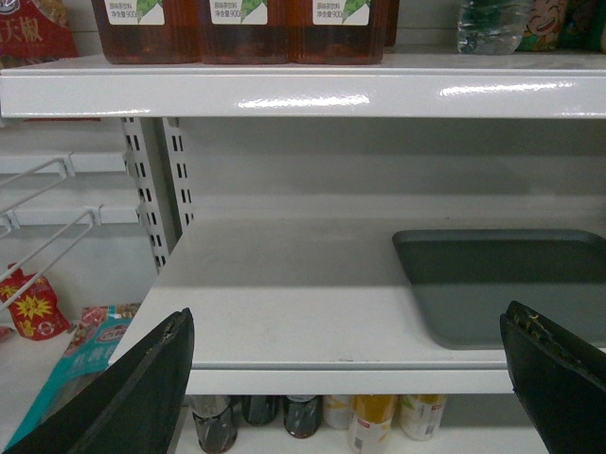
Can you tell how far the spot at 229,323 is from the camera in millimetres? 466
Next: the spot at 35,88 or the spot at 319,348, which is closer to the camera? spot at 35,88
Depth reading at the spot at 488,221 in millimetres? 698
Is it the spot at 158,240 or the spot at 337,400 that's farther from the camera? spot at 158,240
